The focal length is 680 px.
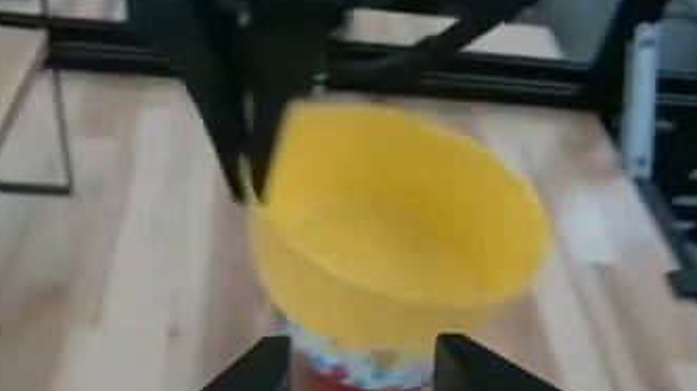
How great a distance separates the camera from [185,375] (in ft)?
1.44

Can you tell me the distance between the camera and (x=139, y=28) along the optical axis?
21.7 cm

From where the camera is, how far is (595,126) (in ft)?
2.46

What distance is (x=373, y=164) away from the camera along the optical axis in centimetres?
30.5

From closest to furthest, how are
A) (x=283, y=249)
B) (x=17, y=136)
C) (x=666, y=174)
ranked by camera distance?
(x=283, y=249), (x=17, y=136), (x=666, y=174)

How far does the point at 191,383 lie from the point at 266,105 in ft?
0.86

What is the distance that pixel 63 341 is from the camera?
44.3 cm

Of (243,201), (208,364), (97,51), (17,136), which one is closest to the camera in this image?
(243,201)

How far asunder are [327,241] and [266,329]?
212 mm

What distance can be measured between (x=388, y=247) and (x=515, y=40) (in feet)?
2.06

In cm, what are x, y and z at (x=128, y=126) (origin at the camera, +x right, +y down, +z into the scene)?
(-20.7, -6.4, 63.1)

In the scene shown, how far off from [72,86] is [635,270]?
0.55m

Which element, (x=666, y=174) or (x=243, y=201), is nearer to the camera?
(x=243, y=201)

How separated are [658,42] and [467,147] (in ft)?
1.64

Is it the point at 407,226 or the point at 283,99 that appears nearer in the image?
the point at 283,99

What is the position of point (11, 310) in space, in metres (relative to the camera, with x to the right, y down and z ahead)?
(-0.237, 0.080, 0.456)

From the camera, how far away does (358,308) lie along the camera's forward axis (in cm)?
22.0

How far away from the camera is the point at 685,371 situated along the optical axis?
510 millimetres

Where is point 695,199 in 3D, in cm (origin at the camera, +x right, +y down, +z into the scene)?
(41.9, 0.7, 84.7)

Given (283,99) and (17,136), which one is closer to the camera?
(283,99)

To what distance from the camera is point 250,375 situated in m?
0.09

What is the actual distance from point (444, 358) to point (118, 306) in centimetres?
41.9

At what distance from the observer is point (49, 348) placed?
43.9 centimetres
